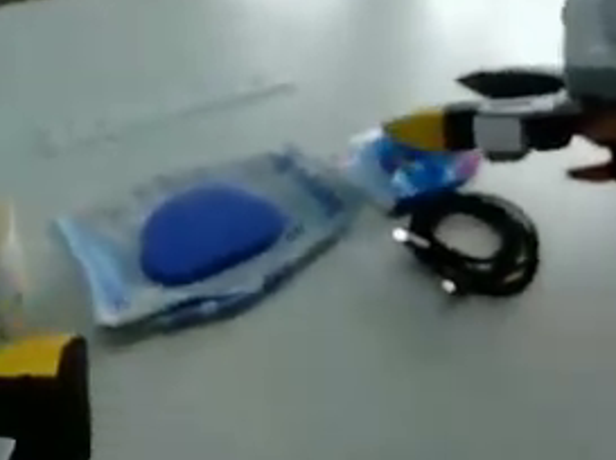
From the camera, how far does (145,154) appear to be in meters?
0.420

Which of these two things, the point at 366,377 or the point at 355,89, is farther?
the point at 355,89

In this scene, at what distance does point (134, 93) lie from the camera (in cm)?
50.4

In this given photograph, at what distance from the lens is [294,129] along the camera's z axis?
1.556 ft

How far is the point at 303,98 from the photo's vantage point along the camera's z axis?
1.723ft

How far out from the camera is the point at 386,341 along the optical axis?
0.956ft

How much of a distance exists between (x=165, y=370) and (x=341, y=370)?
10.2 centimetres

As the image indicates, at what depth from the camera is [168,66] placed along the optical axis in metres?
0.565

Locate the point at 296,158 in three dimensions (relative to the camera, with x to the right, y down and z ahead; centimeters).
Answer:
(-0.9, -5.9, 39.4)

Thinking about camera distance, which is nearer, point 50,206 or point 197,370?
point 197,370

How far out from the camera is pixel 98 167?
397 millimetres

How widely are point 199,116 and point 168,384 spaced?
304 mm

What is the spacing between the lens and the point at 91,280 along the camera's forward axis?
10.87 inches

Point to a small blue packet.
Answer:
[411, 163]

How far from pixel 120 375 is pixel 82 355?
169mm

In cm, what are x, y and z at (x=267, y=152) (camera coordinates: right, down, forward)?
(-3.8, -7.1, 43.6)

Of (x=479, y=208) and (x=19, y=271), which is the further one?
(x=479, y=208)

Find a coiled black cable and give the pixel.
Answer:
(472, 240)

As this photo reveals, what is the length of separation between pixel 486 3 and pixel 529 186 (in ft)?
2.552
